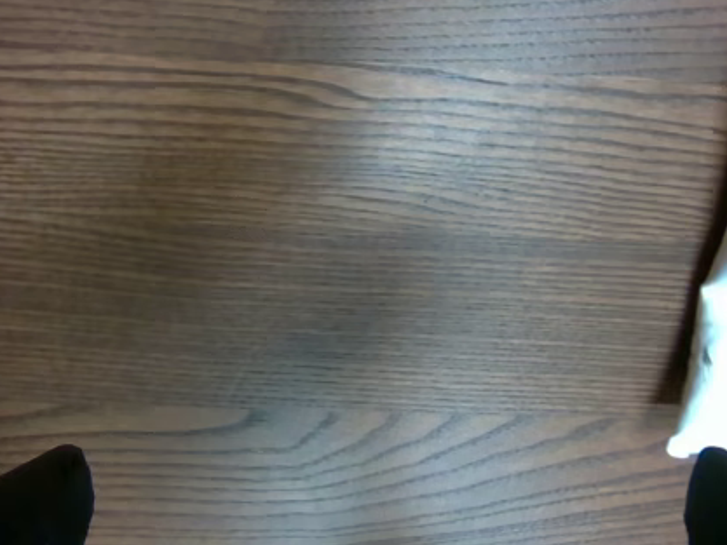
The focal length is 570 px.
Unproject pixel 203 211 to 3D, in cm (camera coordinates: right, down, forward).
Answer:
(-7.2, -2.7, 25.8)

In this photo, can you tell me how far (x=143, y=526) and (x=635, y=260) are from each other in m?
0.28

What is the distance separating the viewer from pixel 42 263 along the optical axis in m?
0.26

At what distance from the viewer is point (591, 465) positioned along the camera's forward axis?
0.949 ft

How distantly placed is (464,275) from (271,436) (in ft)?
0.41

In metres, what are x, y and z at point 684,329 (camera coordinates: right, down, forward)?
(0.159, 0.028, 0.273)

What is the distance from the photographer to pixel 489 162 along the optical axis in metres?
0.25

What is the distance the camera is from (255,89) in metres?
0.25

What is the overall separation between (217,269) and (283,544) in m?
0.15

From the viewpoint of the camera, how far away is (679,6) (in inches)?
9.43

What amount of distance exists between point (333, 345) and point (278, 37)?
5.52 inches

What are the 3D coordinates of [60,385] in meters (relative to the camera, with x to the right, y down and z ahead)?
(-0.146, 0.055, 0.276)

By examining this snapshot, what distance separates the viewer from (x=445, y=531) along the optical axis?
0.30 meters

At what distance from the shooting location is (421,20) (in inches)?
9.46

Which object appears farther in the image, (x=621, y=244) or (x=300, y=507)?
(x=300, y=507)

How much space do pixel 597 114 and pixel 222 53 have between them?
0.17 metres

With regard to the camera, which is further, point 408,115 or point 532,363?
point 532,363

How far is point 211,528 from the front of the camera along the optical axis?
29.5cm

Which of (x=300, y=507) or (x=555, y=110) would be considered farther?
(x=300, y=507)

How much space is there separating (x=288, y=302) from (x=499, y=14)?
0.16 metres

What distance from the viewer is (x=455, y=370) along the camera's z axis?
0.28 metres
